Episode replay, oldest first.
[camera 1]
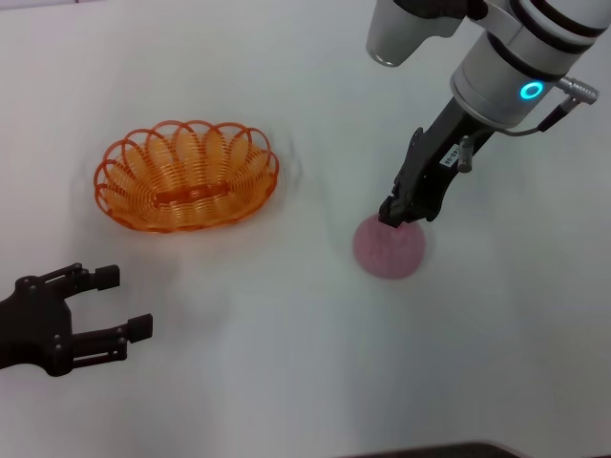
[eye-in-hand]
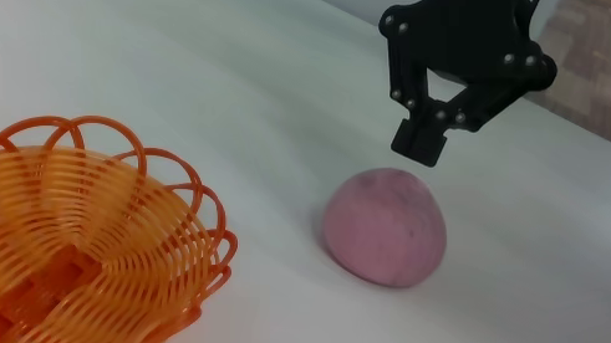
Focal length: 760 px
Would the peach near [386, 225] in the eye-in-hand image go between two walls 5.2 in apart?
Yes.
